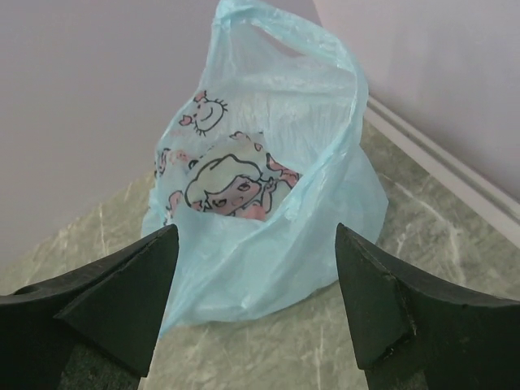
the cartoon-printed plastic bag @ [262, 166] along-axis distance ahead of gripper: 10.7 in
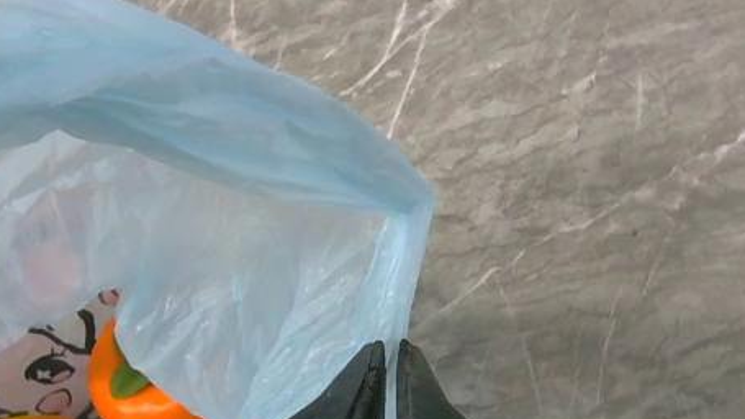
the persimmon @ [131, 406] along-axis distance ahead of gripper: 2.0 in
